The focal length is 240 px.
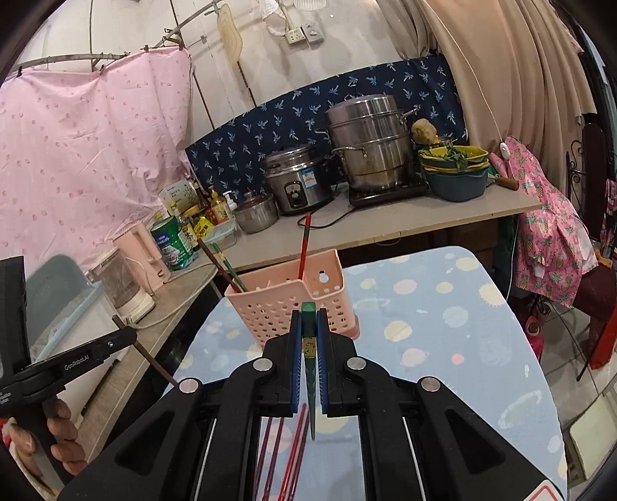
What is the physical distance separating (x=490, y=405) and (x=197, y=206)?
52.14 inches

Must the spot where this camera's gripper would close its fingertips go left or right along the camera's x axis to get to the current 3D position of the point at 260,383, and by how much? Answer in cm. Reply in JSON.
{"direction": "left", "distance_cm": 1.7}

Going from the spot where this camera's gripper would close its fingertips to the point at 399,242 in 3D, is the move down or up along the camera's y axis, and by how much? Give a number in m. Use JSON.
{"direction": "up", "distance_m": 0.085}

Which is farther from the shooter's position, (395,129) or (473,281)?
(395,129)

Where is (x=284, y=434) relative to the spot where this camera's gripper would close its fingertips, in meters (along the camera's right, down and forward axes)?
(-0.036, 0.208, 0.138)

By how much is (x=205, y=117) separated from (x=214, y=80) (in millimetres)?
237

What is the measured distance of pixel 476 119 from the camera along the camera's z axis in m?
0.701

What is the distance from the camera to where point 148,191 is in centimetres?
93.0

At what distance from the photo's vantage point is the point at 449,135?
802 mm

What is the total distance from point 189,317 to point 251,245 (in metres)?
0.333

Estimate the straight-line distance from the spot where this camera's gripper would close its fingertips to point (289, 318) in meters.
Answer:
0.244

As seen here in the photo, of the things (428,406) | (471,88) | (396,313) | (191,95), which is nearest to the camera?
(428,406)

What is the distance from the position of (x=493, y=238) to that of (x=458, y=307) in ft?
1.707

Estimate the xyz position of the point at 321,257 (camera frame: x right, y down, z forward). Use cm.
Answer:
(1.8, -0.3, 38.0)

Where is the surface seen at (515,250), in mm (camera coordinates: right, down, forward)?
(737, -32, 625)

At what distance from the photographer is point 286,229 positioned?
0.863 meters

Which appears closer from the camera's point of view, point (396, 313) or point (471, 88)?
point (396, 313)

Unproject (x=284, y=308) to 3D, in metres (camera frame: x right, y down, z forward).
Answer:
(-0.039, 0.075, 0.358)

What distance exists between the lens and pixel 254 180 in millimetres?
1214

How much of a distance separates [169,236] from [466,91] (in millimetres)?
1366

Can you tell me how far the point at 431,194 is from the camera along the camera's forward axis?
0.734 m

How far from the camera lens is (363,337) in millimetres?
381

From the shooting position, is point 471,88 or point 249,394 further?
point 471,88

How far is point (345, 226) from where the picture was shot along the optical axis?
71.9 cm

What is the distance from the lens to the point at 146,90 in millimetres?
746

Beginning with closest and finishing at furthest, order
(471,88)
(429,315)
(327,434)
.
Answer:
(327,434), (429,315), (471,88)

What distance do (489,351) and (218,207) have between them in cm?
115.6
